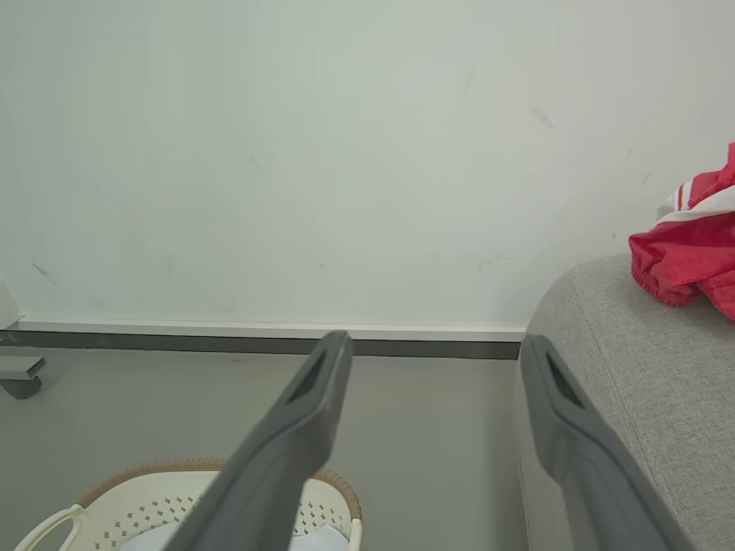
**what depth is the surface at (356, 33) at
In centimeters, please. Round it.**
59 centimeters.

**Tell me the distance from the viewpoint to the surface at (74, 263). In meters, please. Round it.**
0.88 meters.

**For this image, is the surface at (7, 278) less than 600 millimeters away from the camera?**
No.

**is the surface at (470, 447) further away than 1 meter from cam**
No.

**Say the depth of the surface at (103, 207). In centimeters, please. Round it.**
81 centimeters.

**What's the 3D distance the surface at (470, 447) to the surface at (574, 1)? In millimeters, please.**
611 millimeters.

